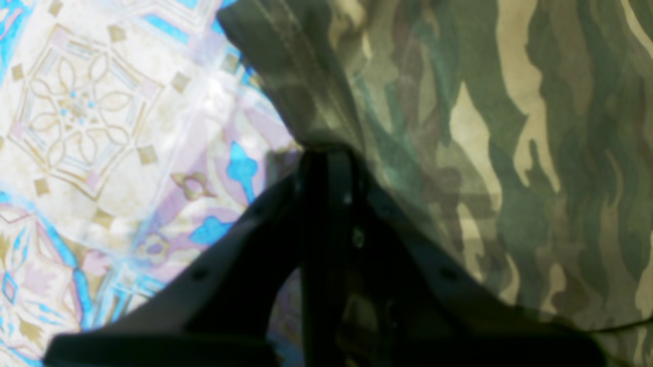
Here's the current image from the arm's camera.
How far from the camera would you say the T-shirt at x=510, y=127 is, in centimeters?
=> Depth: 10.5 cm.
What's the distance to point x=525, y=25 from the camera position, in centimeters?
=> Close to 10.0 cm.
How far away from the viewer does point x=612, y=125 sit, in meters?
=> Roughly 0.102 m from the viewpoint.
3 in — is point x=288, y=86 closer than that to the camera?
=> no
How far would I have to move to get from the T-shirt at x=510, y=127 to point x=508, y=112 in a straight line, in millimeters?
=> Approximately 6 mm.
